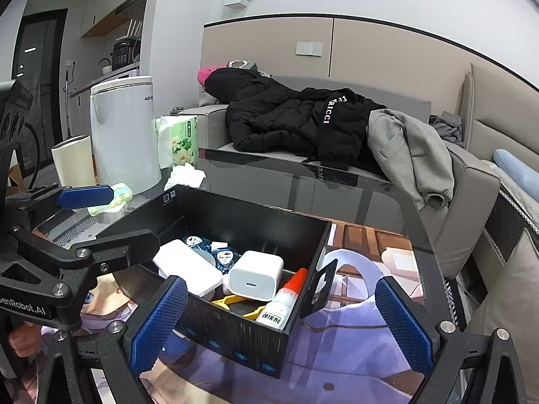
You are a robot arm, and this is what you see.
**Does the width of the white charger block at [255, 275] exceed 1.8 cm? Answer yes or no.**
yes

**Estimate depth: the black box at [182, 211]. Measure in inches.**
Roughly 9.8 in from the viewpoint.

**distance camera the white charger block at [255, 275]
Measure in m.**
Looks like 0.186 m.

